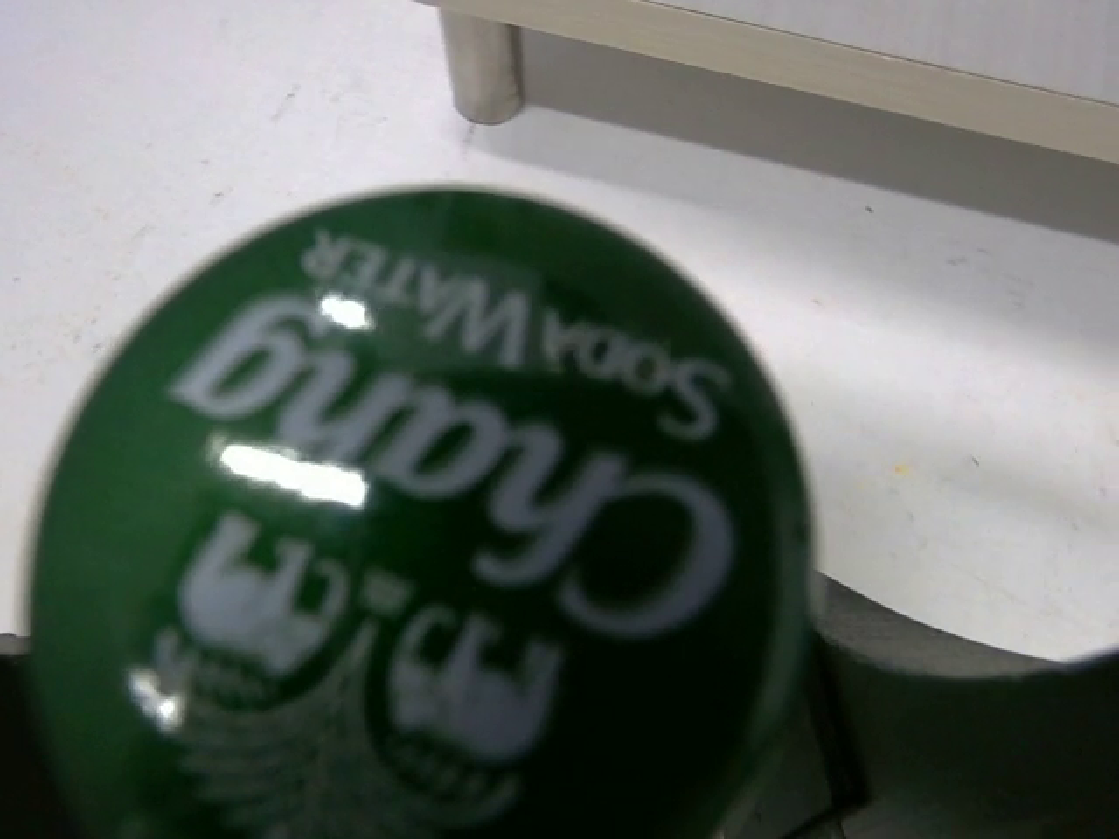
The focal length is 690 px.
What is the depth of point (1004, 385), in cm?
20.2
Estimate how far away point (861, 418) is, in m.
0.199
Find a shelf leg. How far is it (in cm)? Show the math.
Position in the image: (481, 70)
Edges: (447, 70), (520, 58)
Apparent size = √((520 − 447)² + (70 − 58)²) = 74 px
True size ≈ 2.3 cm
Depth = focal length × true size / apparent size = 690 × 2.3 / 74 = 21.4 cm
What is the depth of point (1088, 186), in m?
0.223
